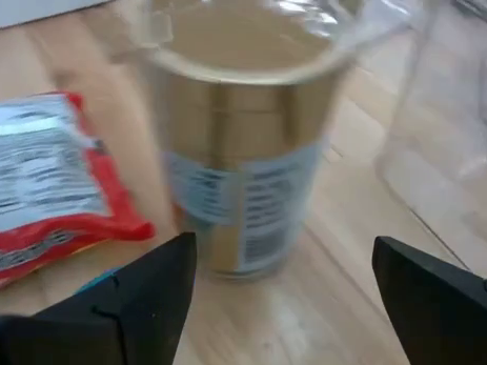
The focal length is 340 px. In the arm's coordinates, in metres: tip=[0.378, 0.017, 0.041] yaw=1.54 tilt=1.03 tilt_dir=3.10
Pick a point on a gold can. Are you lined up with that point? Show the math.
Gold can: pixel (245, 158)
Going straight down, the gripper lands at: (273, 310)
Offset right in the picture ≈ -0.013 m
Offset up in the picture ≈ 0.010 m
Picture right, in the arm's axes = (cos(yaw), sin(yaw)) = (cos(1.54), sin(1.54)) = (0.031, 1.000)
Picture up, in the arm's axes = (-sin(yaw), cos(yaw)) = (-1.000, 0.031)
Move = offset right × picture right + offset up × picture up = -0.013 × (0.031, 1.000) + 0.010 × (-1.000, 0.031) = (-0.010, -0.013) m
Target = tip + move = (0.378, 0.017) + (-0.010, -0.013) = (0.368, 0.004) m
Distance to move = √((-0.010)² + (-0.013)²) = 0.016 m
Lined up (within 0.02 m)? 0.016 < 0.02, so yes
